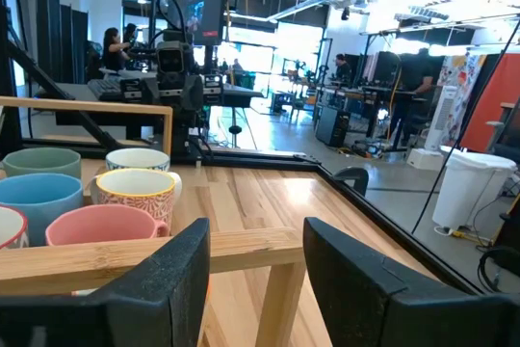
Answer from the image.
Which horizontal and vertical shift centers the end effector on the handle rail at <69, 259>, in inches? left by 3.1 inches / down by 0.9 inches
Robot, how far forward along the approach axis is the handle rail at <69, 259> from your fingertips, in inches? around 0.5 inches
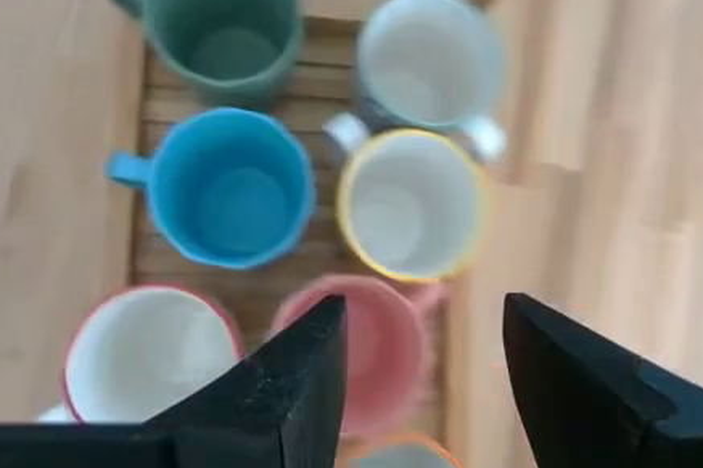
Robot, how far forward along the approach axis is the white mug at <425, 50> from your fingertips, in inches? around 10.2 inches
